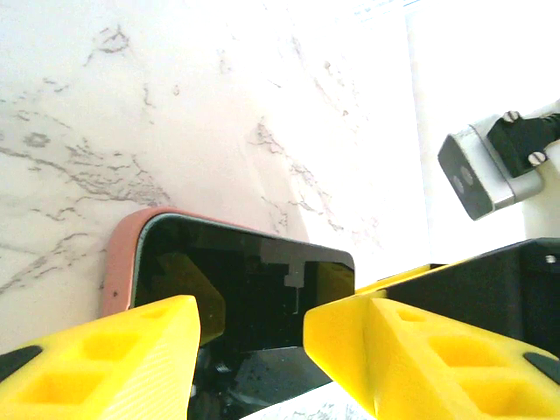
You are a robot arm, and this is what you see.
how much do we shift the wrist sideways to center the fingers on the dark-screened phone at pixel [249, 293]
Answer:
It's 13 mm left.
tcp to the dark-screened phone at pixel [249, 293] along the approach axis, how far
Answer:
Approximately 30 mm.
